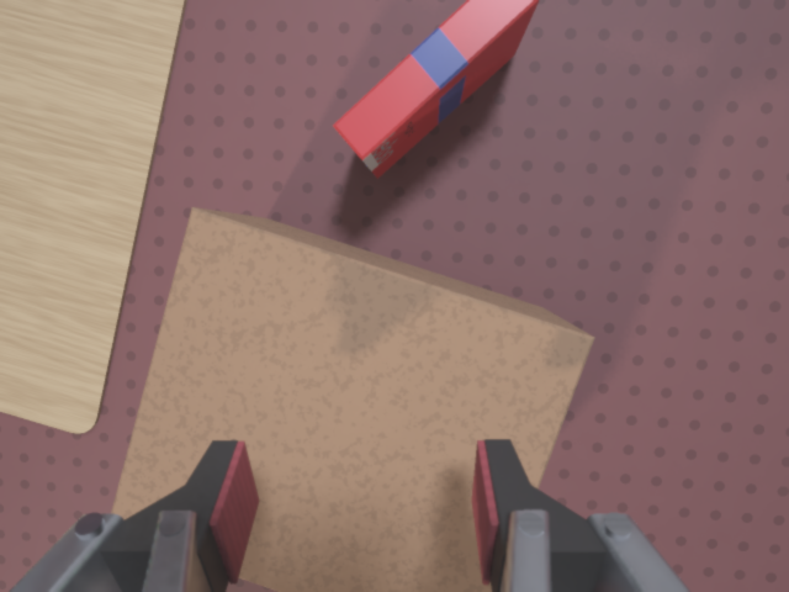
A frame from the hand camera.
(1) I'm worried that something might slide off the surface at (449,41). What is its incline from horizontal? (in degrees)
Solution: 0 degrees.
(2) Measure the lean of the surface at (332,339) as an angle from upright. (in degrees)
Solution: 90 degrees.
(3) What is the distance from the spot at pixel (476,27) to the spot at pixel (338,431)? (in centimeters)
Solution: 12.3 centimetres.
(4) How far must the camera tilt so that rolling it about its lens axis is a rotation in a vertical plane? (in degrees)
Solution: 83 degrees.
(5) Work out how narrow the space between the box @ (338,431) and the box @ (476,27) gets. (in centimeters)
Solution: 2.8 centimetres.
